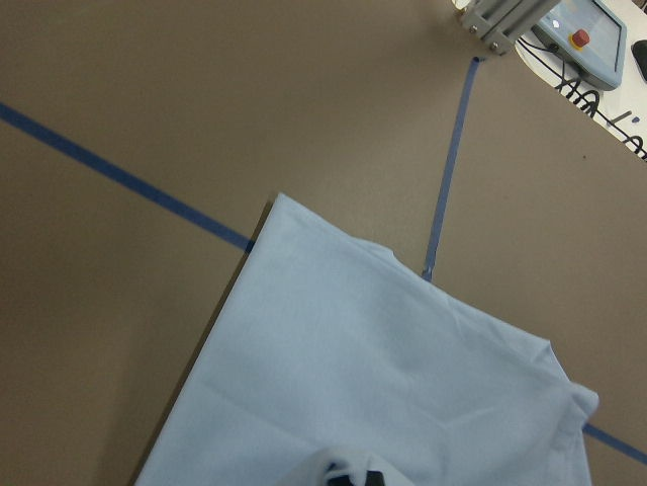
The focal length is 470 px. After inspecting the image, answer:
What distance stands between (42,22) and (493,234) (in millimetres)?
412

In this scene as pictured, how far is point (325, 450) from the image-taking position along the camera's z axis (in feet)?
1.02

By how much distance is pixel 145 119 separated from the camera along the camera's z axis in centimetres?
33.5

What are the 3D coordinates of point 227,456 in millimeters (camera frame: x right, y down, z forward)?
(-58, 127, 284)

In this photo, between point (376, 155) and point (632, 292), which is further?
point (632, 292)

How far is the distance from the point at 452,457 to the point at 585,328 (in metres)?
0.22

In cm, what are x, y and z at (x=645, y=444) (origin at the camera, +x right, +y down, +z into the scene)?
(31.4, 19.4, 45.6)

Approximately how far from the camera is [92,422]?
259mm

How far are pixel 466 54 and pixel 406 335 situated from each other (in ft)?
1.16

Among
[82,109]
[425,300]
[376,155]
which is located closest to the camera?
[82,109]

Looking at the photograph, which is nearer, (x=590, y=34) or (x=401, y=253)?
(x=401, y=253)

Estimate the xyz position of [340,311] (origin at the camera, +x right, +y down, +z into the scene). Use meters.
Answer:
(0.012, 0.049, 0.353)

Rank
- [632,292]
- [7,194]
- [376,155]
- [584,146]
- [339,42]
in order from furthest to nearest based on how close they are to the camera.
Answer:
[584,146] → [632,292] → [339,42] → [376,155] → [7,194]

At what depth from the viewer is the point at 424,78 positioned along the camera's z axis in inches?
19.46

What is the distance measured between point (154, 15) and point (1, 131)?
151 millimetres

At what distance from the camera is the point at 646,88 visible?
38.46 inches

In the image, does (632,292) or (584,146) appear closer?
(632,292)

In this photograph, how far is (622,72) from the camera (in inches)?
34.87

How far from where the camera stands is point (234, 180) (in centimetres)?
35.1

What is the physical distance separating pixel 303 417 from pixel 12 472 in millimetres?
163

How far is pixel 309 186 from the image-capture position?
0.38 meters

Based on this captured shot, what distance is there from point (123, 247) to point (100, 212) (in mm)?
27

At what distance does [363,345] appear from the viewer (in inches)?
13.83
